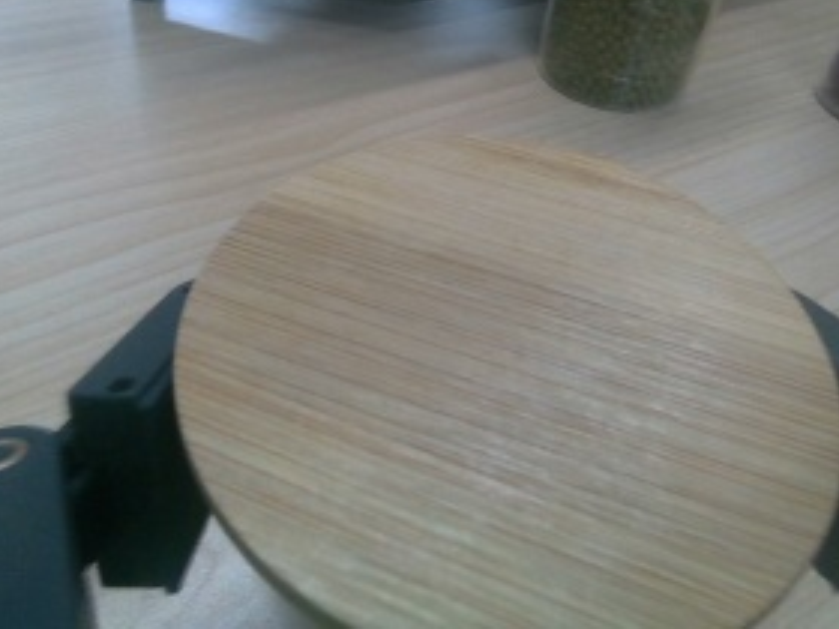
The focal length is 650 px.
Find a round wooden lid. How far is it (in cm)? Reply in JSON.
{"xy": [507, 396], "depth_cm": 6.0}
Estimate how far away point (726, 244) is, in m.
0.074
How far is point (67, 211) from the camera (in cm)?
20.5
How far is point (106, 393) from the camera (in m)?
0.066
